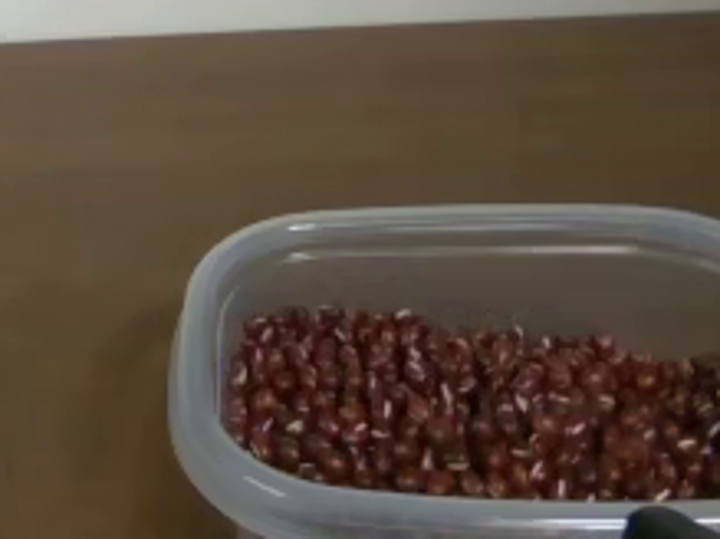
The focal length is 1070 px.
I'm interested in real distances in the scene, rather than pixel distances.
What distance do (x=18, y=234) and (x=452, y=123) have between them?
214mm

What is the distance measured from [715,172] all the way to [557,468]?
25.3 centimetres

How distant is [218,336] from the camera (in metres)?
0.283

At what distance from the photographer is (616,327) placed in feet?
1.092

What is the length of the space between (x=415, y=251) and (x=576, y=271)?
0.045 meters

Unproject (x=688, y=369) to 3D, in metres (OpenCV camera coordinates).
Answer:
(0.086, 0.026, 0.323)

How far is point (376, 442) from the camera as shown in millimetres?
276

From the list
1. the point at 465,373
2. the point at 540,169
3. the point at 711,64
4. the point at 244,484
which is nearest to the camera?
the point at 244,484

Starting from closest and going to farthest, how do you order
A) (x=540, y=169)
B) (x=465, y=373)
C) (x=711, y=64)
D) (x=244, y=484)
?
(x=244, y=484)
(x=465, y=373)
(x=540, y=169)
(x=711, y=64)

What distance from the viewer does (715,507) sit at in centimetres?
24.2

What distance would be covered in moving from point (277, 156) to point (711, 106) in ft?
0.679

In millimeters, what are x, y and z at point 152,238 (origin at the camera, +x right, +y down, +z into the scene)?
(-86, -12, 441)

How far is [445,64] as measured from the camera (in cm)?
58.6

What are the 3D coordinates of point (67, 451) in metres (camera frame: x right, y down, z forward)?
(-0.094, 0.059, 0.340)

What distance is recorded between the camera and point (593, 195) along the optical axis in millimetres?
478

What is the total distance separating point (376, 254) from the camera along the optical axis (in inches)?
12.57

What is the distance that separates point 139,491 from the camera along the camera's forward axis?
0.329 m

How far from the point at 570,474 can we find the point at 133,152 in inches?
11.37

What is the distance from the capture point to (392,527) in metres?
0.232

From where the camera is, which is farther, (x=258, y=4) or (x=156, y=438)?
(x=258, y=4)

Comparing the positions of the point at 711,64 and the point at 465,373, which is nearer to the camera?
the point at 465,373

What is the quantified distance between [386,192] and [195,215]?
0.083m
